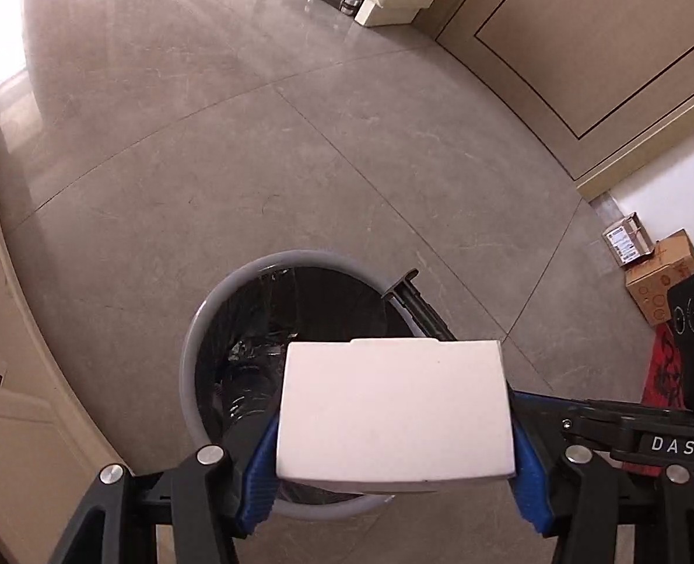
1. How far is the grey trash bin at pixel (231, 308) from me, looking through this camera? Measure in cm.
30.2
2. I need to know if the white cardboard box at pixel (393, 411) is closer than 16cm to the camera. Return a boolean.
True
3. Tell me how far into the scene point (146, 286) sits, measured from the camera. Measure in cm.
47.8
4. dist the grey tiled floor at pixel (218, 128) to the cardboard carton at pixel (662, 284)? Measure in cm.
133.1
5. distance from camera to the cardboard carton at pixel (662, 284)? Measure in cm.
84.2
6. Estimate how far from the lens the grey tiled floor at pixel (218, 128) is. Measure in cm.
62.9
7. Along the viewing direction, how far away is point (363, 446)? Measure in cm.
8.4
